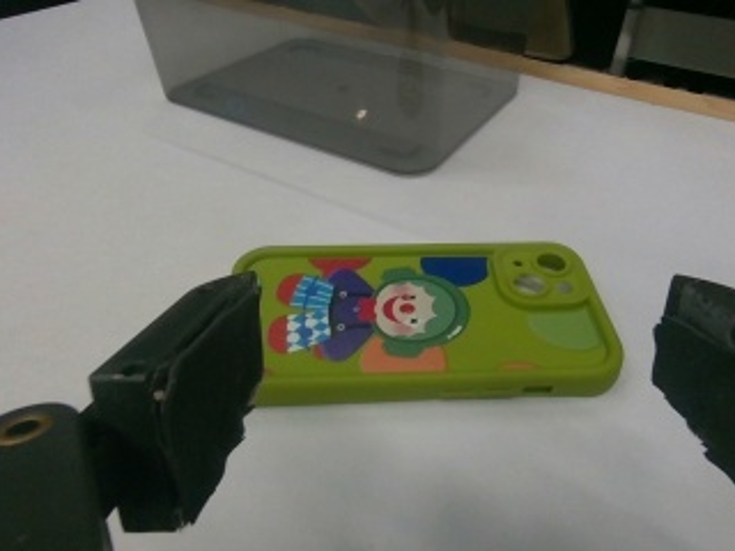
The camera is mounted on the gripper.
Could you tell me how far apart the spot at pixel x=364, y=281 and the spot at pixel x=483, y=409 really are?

7.1 centimeters

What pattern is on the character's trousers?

The trousers have a blue and white checked pattern.

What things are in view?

A phone case with a cartoon character, a see-through grey container and dark gripper fingers are in view on and above a white surface.

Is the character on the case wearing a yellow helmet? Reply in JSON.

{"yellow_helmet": false, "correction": "The character's headgear is green."}

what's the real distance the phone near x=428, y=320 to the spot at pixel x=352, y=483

6.5 centimeters

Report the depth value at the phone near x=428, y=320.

19.1 centimeters

